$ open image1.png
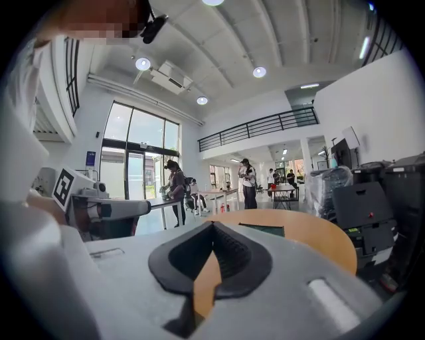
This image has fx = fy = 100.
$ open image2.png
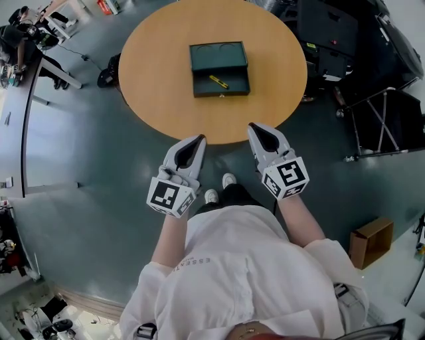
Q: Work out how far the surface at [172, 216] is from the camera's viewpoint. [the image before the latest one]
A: 9.3 feet.
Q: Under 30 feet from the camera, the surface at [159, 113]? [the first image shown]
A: Yep.
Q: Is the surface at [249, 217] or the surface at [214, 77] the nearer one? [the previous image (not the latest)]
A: The surface at [249, 217].
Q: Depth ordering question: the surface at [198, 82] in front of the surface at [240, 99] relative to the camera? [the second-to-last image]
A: Yep.
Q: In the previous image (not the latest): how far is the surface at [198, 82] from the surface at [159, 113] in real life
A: 7.8 feet.
